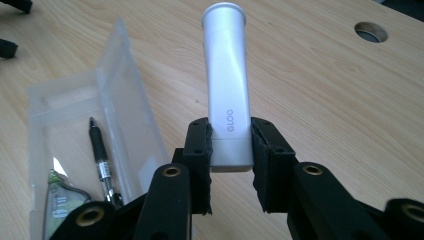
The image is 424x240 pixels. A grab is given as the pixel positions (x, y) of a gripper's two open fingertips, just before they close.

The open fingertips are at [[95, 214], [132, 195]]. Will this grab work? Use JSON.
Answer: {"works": false, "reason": "misses"}

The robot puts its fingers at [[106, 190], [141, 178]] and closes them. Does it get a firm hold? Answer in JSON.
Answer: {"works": false, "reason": "slips"}

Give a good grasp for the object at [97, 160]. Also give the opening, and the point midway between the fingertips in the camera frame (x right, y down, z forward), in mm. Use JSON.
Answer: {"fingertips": [[84, 157], [117, 144]], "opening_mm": 33, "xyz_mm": [-111, 31, 218]}

